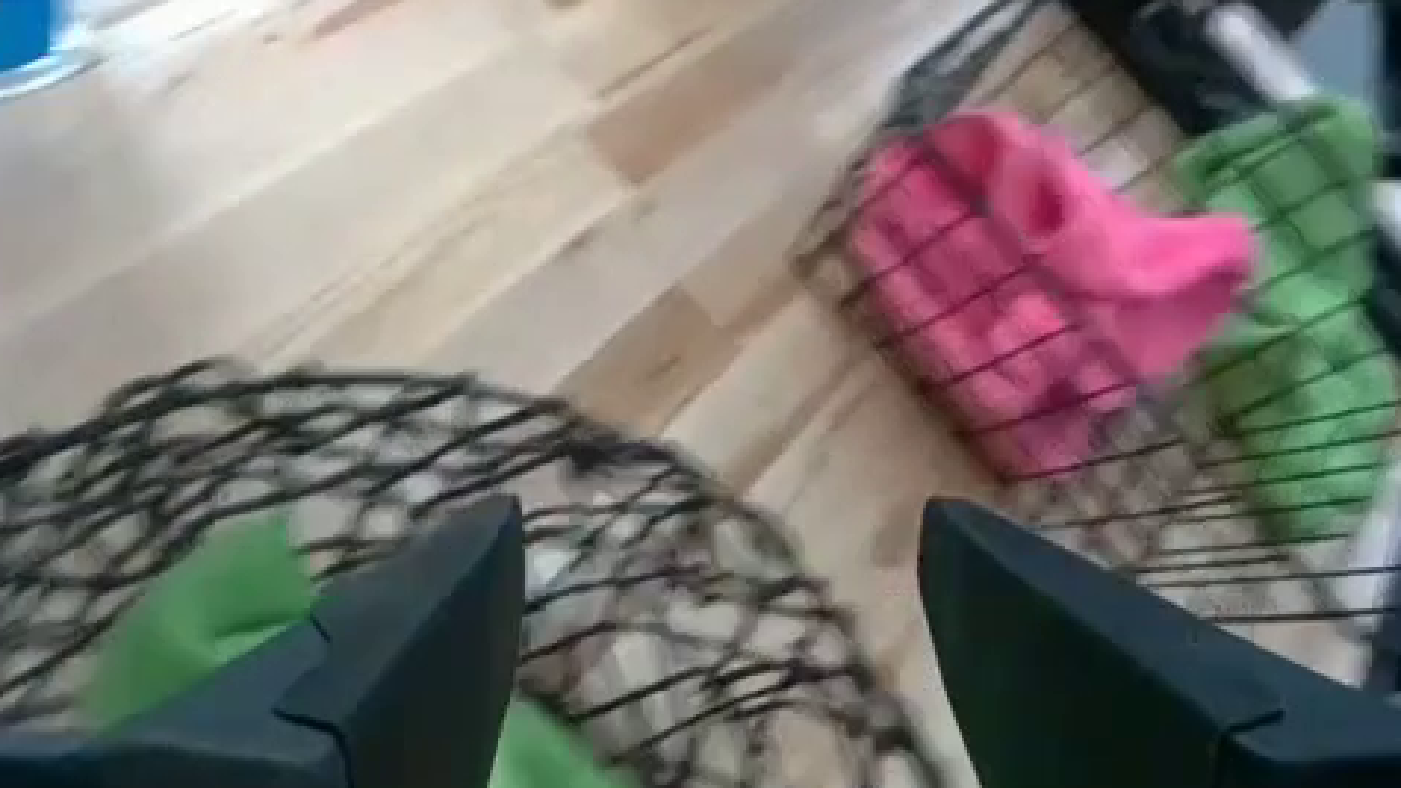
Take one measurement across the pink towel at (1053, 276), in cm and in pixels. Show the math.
Actual size ~ 15.2 cm
Opposite edges: (917, 140), (1155, 378)
Apparent size = sqrt((1155 - 917)**2 + (378 - 140)**2) = 337 px
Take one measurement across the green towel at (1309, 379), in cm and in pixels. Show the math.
Actual size ~ 25.0 cm
Opposite edges: (1270, 117), (1332, 535)
Apparent size = sqrt((1332 - 1270)**2 + (535 - 117)**2) = 423 px
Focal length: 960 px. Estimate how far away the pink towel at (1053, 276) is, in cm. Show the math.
Distance = focal length * actual size / apparent size = 960 * 15.2 / 337 = 43.3 cm
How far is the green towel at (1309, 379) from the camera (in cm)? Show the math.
Distance = focal length * actual size / apparent size = 960 * 25.0 / 423 = 56.7 cm
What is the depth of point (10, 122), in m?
0.346
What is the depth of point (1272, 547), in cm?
52.1
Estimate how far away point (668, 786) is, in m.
0.341
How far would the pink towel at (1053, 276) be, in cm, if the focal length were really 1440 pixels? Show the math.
Distance = focal length * actual size / apparent size = 1440 * 15.2 / 337 = 64.9 cm
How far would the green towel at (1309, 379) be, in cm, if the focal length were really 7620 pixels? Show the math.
Distance = focal length * actual size / apparent size = 7620 * 25.0 / 423 = 450.4 cm
